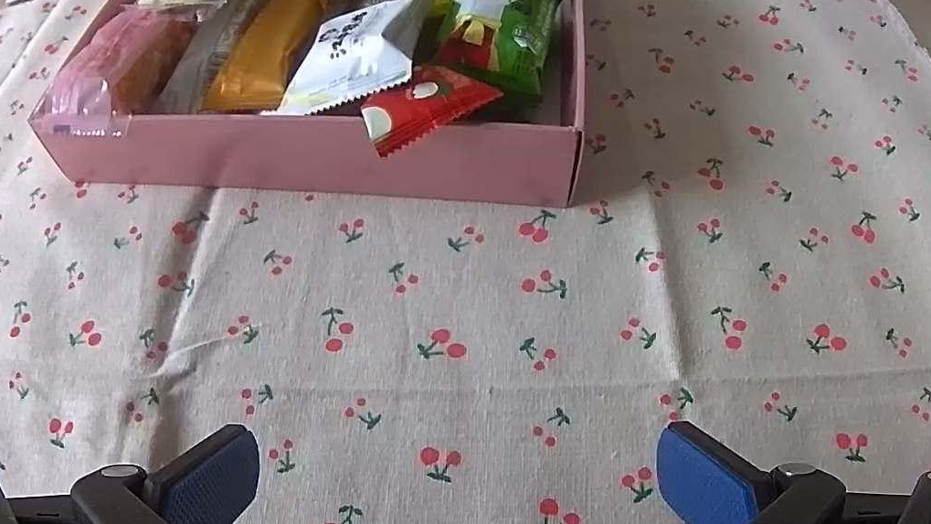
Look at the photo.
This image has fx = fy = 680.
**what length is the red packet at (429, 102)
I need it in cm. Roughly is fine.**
4 cm

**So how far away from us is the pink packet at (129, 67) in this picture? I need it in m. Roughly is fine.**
0.27 m

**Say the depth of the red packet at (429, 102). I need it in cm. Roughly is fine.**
25 cm

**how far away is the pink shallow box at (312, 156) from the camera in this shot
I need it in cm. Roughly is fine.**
27 cm

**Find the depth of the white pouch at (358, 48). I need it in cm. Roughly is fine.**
27 cm

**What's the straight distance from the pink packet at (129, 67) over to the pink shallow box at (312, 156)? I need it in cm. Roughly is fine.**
10 cm

